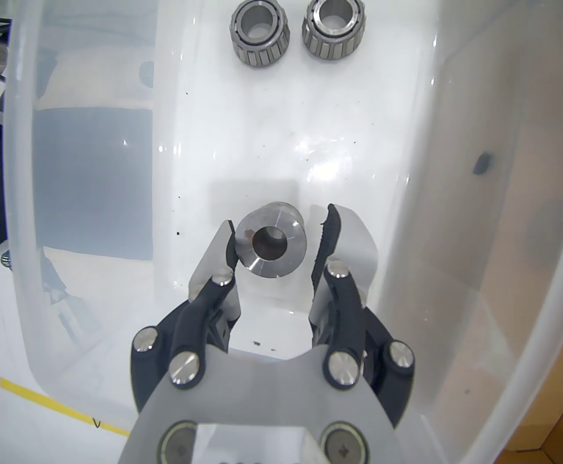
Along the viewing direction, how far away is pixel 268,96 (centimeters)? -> Roughly 14.3 centimeters from the viewpoint.
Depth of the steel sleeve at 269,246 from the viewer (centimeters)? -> About 11.6 centimeters from the camera.
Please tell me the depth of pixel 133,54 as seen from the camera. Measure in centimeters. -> I'd say 14.9 centimeters.
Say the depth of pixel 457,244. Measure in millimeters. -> Roughly 99 millimeters.
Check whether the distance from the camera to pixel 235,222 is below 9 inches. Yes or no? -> Yes
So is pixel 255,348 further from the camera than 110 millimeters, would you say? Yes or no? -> Yes
